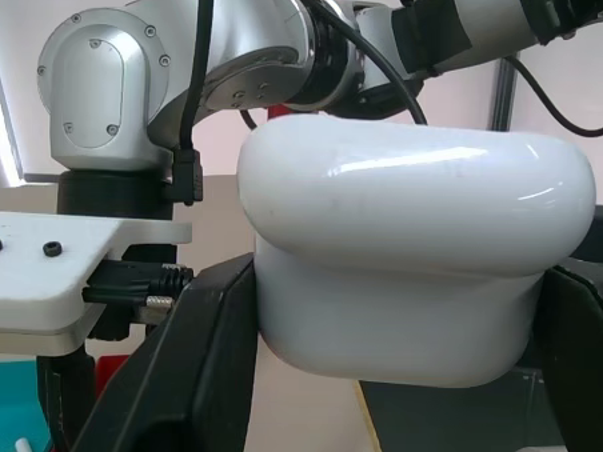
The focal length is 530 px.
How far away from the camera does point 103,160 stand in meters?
0.226

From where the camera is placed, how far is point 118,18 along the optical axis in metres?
0.232

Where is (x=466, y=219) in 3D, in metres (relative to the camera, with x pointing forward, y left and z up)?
(0.071, -0.022, 0.001)

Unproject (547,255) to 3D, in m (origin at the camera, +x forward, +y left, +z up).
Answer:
(0.072, -0.035, -0.004)

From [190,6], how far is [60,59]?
0.058 m

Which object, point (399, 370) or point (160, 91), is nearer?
point (399, 370)

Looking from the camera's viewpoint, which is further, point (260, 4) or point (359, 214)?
point (260, 4)

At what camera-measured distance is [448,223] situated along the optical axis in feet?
0.233

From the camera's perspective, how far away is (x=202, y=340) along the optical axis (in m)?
0.069

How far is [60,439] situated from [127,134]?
0.134 meters

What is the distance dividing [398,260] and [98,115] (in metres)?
0.186

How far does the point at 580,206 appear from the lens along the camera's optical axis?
0.071m

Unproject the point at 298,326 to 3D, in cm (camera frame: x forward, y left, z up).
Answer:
(9.1, 0.1, -1.7)

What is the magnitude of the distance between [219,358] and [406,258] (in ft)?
0.096

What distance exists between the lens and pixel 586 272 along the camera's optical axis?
0.079 meters

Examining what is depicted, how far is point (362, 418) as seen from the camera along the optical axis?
28.8cm

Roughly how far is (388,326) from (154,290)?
0.118 meters

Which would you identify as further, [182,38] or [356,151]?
[182,38]

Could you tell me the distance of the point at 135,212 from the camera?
23.6 cm

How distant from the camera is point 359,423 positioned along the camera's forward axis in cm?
28.4

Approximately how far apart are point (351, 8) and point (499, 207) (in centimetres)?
27.9
